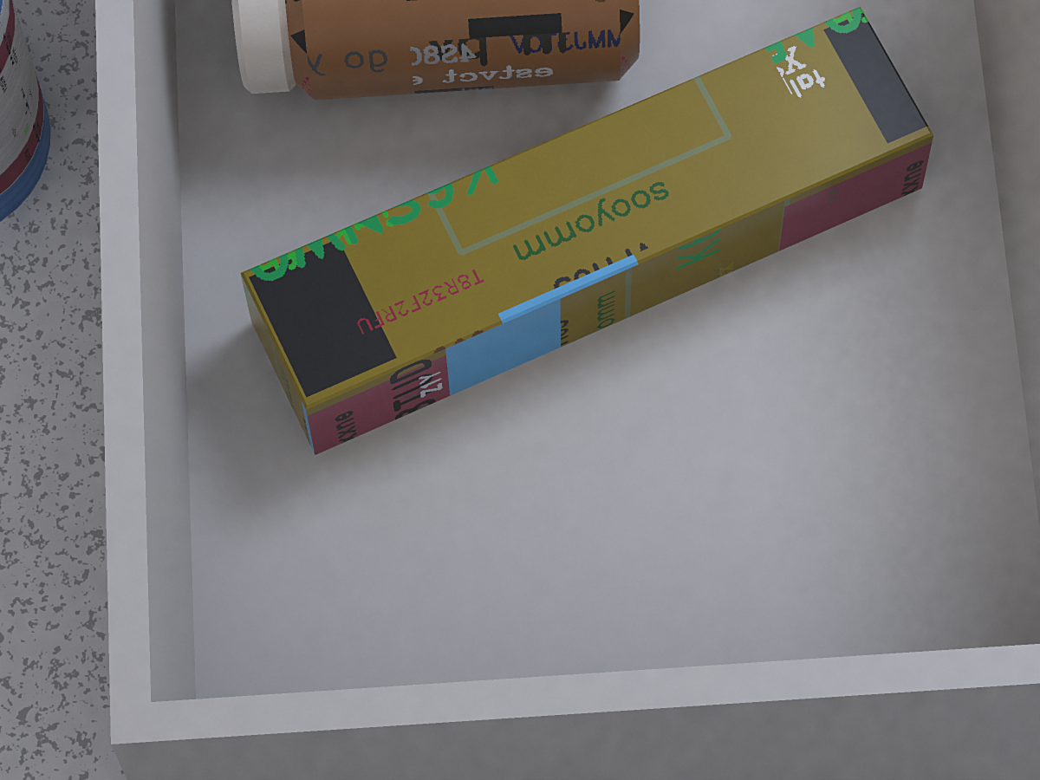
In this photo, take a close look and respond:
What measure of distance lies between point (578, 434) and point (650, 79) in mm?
115

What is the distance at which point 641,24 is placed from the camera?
3.445 ft

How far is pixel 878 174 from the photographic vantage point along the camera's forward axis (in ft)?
3.289

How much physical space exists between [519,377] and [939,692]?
7.96 inches

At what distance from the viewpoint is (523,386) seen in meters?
1.008

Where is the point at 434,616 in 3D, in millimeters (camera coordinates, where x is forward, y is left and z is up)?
(982, 24, -64)

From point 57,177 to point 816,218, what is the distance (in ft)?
0.738

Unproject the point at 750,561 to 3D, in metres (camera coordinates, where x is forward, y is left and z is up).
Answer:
(0.987, -0.065, -0.048)

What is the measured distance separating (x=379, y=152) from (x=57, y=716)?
193 mm

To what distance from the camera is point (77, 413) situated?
39.76 inches

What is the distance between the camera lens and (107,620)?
0.987 meters

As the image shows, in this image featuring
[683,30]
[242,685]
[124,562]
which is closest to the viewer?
[124,562]

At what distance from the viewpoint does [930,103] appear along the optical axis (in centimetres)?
103.9

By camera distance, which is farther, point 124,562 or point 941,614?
point 941,614

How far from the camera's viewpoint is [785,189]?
0.988m

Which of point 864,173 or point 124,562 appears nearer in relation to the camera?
point 124,562

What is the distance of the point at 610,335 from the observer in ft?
3.324
